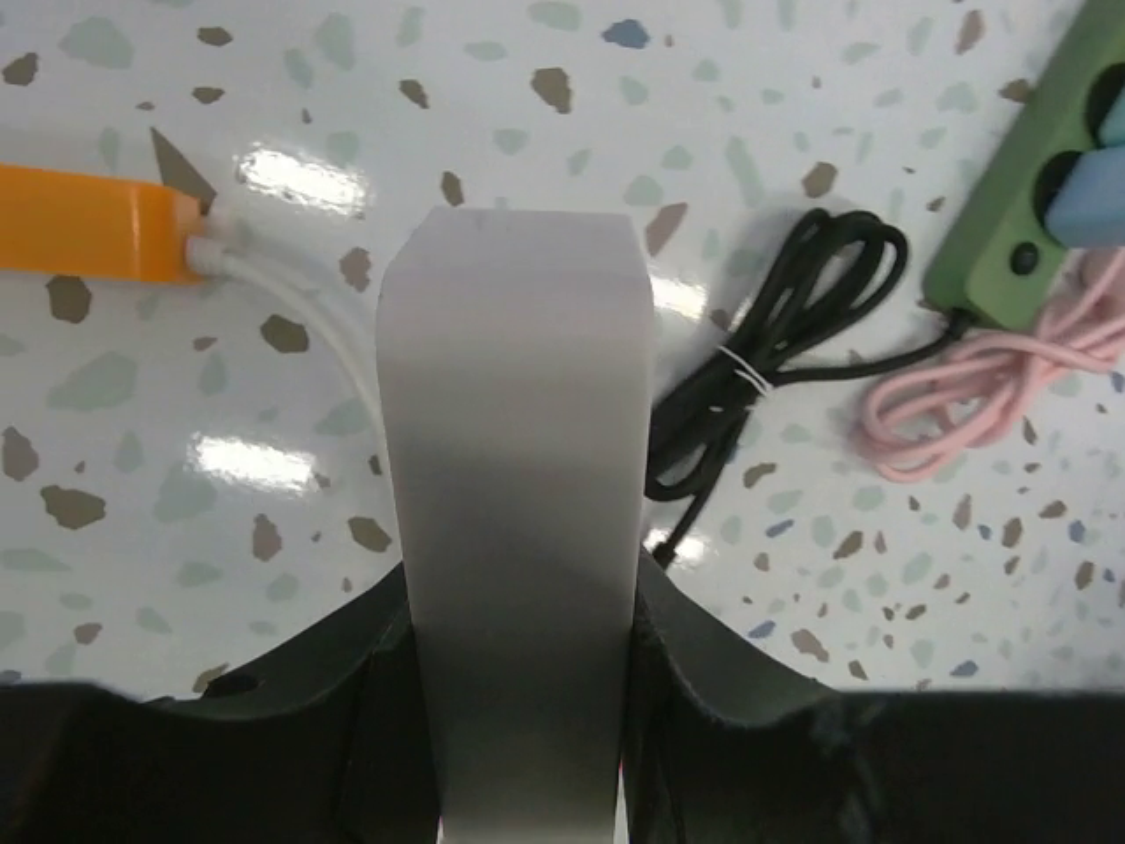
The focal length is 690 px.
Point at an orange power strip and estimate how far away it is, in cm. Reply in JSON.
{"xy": [88, 220], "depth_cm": 20.7}
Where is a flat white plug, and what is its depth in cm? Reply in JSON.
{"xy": [514, 493], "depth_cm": 8.6}
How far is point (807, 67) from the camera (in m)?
0.303
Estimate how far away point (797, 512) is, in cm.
35.4
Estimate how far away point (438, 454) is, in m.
0.082
